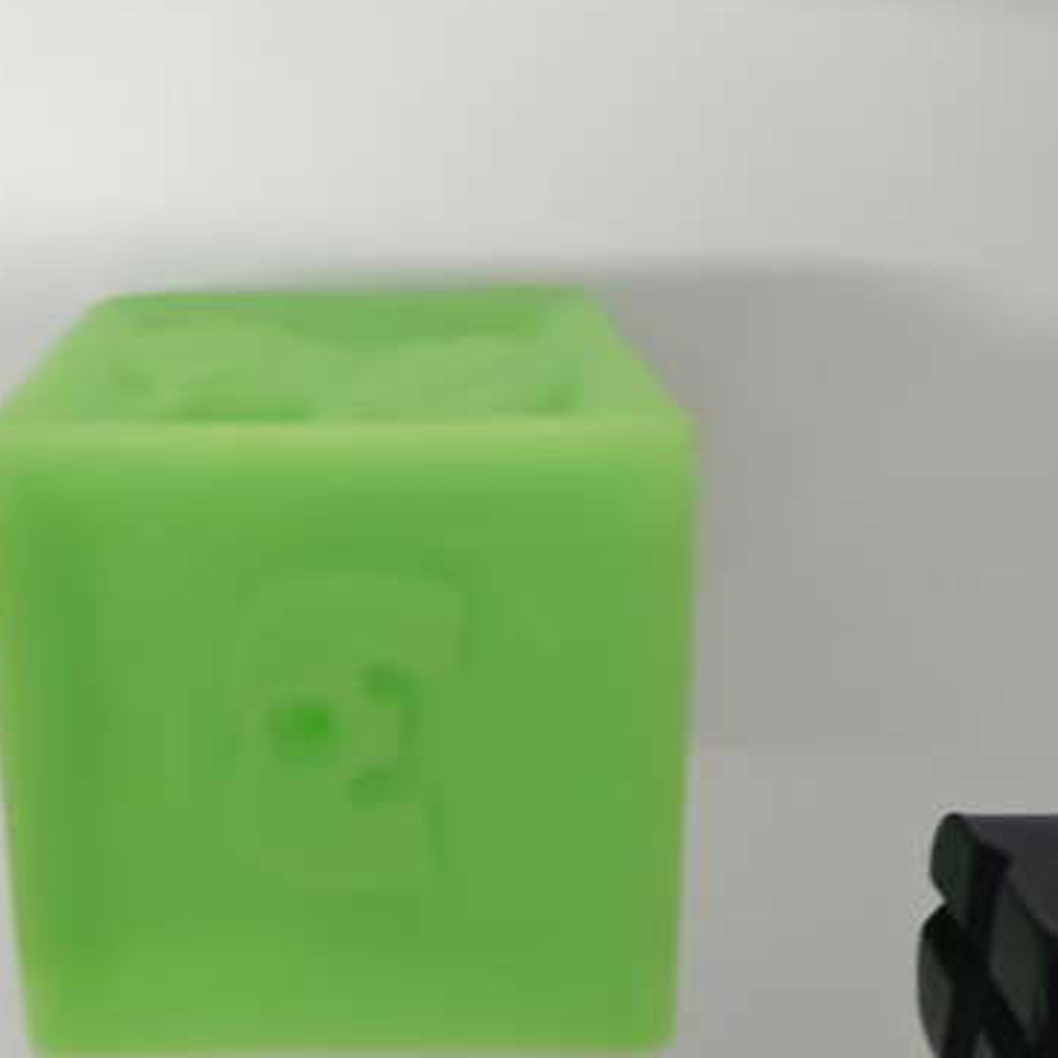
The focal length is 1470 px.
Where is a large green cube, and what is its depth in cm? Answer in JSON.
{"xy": [341, 556], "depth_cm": 11.4}
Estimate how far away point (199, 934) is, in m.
0.12
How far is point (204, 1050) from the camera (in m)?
0.12
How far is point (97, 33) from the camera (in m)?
0.15
